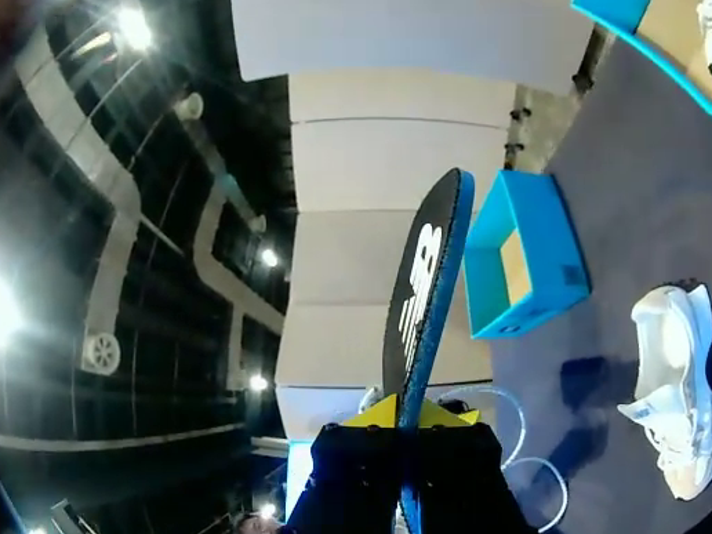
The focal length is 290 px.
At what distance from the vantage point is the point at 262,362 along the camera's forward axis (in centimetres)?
522.7

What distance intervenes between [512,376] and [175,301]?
438.6 centimetres

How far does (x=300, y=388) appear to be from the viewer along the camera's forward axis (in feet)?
5.92

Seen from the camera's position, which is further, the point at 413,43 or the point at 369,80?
the point at 369,80

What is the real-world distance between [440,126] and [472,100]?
13.36 inches

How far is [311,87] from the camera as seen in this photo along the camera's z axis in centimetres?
190.4

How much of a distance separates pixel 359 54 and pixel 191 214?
3.83 meters

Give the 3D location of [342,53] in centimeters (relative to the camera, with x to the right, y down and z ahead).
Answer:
(-11.9, -106.3, 116.4)

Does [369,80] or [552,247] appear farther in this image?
[369,80]

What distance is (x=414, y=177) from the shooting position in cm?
229.7

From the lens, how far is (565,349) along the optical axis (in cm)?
48.9

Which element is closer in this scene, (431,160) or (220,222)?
(431,160)

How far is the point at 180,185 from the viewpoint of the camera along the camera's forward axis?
373.1 cm

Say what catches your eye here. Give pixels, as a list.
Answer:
- insole (422,297)
- shoe (678,385)

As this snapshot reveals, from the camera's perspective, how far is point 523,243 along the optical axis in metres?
0.47

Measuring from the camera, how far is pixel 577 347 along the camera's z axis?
17.54 inches

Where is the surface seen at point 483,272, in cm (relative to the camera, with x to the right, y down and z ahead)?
(39.1, 1.4, 83.5)

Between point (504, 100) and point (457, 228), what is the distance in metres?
2.42
